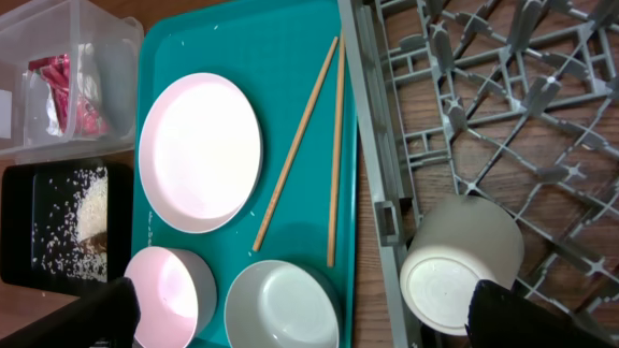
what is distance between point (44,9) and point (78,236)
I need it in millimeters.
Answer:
318 millimeters or so.
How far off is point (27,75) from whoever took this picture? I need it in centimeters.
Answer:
58 centimeters or so.
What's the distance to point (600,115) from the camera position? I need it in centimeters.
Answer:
The depth is 25 centimeters.
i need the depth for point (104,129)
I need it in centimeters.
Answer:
The depth is 42 centimeters.
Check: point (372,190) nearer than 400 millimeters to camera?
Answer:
yes
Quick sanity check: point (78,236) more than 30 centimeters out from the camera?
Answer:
yes
